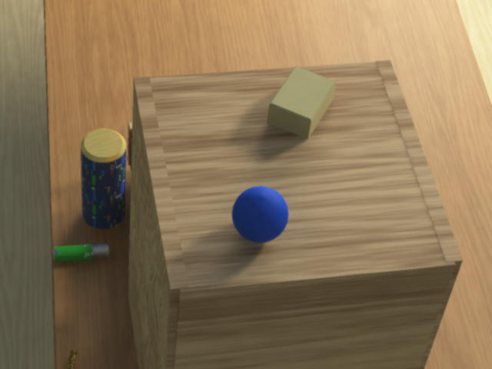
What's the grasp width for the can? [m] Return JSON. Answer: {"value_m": 0.05}
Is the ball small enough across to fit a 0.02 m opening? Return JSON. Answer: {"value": false}
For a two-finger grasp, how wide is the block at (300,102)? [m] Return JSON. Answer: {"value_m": 0.05}
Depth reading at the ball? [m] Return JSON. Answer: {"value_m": 1.07}
